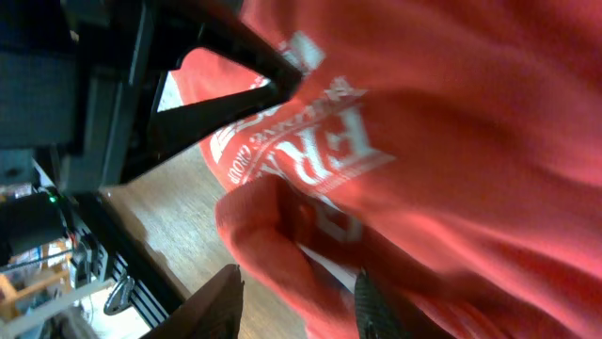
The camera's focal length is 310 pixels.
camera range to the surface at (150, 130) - 0.10 meters
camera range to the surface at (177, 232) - 0.30 meters
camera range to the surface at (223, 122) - 0.12 meters
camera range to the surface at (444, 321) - 0.15 meters
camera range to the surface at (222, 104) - 0.12 meters
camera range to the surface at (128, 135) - 0.08 meters
